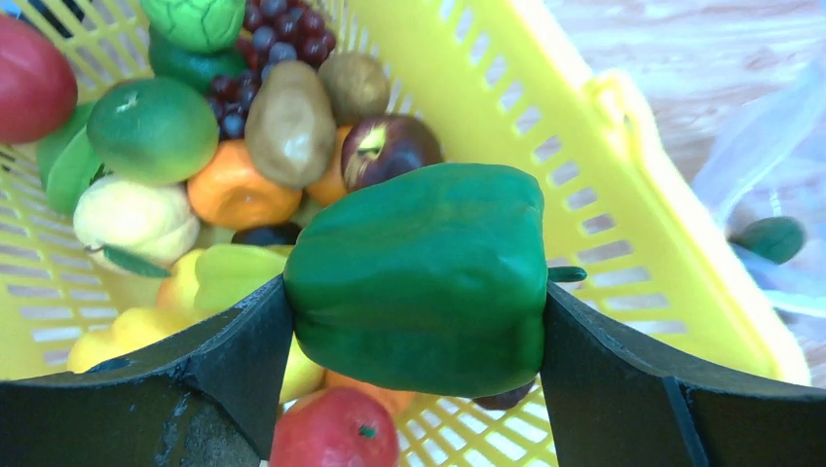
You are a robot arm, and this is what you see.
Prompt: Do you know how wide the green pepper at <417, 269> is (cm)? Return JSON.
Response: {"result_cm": 8}

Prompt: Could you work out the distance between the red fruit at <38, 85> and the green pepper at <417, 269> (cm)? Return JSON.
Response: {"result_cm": 29}

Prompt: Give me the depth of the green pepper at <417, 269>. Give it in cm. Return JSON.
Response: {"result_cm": 12}

